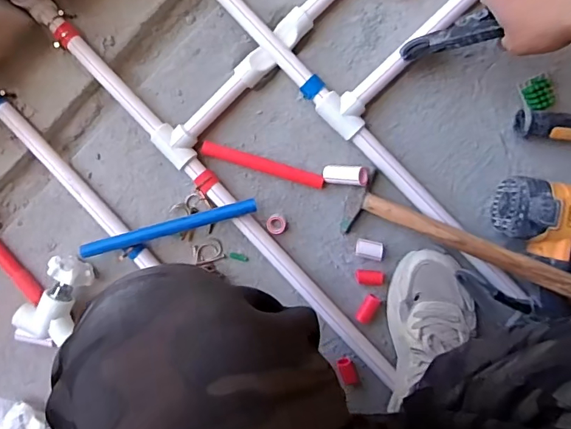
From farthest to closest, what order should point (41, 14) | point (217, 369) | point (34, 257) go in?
1. point (34, 257)
2. point (41, 14)
3. point (217, 369)

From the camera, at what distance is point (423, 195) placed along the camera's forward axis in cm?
62.0

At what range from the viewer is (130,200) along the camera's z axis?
0.666 meters

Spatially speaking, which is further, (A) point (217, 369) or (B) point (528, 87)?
(B) point (528, 87)

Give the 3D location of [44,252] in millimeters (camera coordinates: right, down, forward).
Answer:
(-372, 57, 682)

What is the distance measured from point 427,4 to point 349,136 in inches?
8.36

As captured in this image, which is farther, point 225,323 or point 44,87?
point 44,87

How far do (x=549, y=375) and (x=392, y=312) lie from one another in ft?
1.108

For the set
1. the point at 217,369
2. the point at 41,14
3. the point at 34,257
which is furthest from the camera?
the point at 34,257

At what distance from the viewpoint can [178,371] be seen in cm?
20.3

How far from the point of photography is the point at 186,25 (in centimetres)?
65.3

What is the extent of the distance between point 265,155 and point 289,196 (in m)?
0.069

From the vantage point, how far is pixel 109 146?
25.75 inches

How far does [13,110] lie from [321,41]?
0.466m

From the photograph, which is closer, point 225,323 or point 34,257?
point 225,323

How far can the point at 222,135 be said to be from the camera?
2.114ft

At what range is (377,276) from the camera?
650 millimetres

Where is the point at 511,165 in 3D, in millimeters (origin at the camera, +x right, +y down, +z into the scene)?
(314, -71, 639)

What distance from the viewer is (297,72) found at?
596 mm

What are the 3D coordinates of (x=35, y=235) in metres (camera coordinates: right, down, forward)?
(-0.388, 0.031, 0.685)

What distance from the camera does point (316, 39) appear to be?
61.6cm

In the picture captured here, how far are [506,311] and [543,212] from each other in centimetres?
15.6

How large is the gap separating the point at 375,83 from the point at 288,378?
45.6 cm
